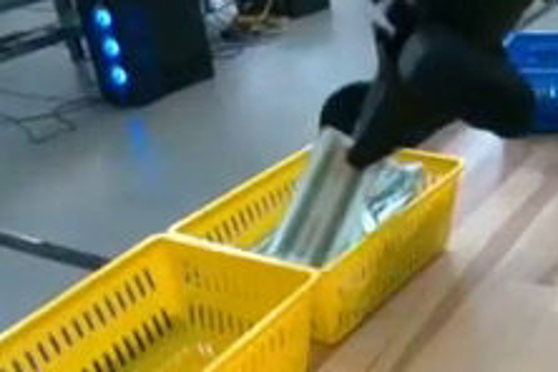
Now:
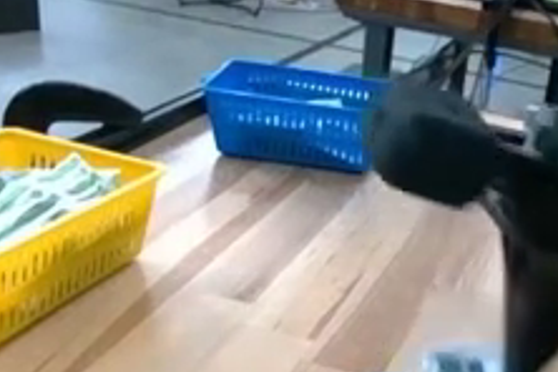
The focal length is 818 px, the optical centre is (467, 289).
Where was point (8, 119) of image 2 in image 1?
[324, 119]
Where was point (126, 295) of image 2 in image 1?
[440, 285]
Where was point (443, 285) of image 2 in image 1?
out of view
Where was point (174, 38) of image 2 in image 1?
out of view
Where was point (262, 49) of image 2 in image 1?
out of view
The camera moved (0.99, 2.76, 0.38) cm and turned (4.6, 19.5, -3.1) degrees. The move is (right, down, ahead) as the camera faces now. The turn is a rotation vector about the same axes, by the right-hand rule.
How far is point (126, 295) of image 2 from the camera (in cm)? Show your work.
Same point in image 1: (440, 285)
Lens distortion: small
Corrected for the turn = (440, 285) rotated by (-4.6, -19.5, 3.1) degrees = (144, 344)
Shift in y = 344 - 295 = 49 px
Pixels from centre = 344 - 289 = 55 px
Depth = (focal length · move down - pixels from centre · move ahead) / shift = (818 · 2.76 - 55 · 0.38) / 49 = (2257.68 - 20.9) / 49 = 2236.78 / 49 = 45.6 cm
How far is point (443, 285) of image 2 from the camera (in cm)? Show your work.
Same point in image 1: out of view, so can't triangulate
Depth by eye ≈ 53.8 cm
